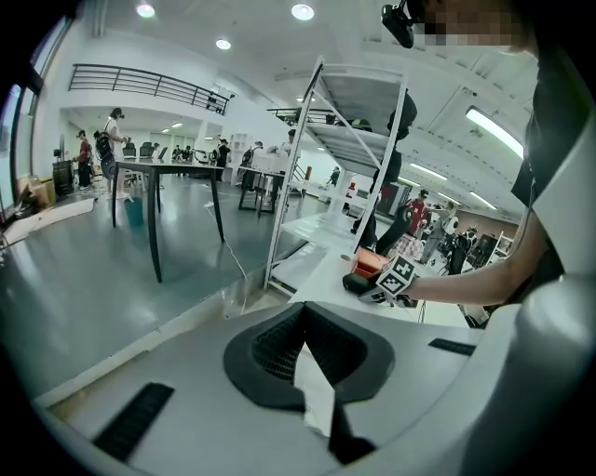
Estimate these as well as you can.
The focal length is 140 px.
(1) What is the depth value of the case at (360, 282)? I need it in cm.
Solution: 46 cm.
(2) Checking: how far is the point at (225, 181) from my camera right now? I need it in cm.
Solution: 445 cm.
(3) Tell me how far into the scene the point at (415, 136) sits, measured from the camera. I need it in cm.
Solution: 222 cm.
